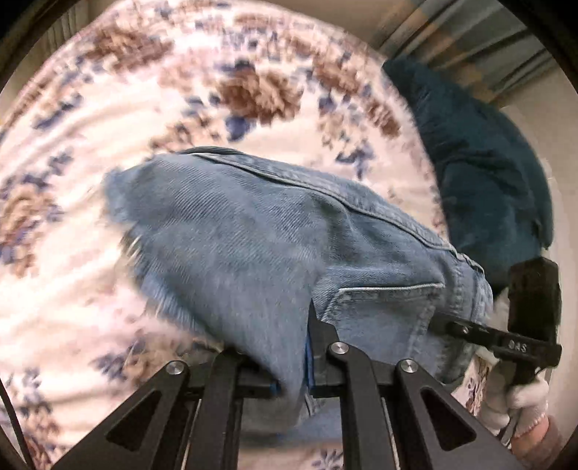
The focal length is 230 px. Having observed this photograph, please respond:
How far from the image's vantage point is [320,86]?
0.425 meters

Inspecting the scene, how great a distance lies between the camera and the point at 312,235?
13.2 centimetres

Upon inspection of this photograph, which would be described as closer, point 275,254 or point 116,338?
point 275,254

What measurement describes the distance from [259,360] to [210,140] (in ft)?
0.968

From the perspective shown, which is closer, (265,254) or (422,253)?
(265,254)

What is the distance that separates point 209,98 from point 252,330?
1.182 feet

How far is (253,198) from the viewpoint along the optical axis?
0.357ft

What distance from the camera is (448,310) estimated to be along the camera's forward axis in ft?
0.503

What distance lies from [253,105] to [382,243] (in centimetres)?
31.6

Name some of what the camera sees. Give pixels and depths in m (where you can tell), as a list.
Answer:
- dark teal pillow (482,172)
- frayed leg hem (138,254): 0.083 m

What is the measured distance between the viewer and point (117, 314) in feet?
0.593

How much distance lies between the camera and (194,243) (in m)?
0.085

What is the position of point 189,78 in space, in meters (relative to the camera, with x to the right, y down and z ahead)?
(-0.173, -0.276, 0.299)

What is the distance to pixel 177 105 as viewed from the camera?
278 mm

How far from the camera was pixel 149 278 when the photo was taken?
0.084 metres

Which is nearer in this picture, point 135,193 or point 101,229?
point 135,193

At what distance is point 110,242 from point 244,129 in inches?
9.59

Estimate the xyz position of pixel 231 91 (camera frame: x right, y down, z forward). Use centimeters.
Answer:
(-9.8, -24.8, 32.4)
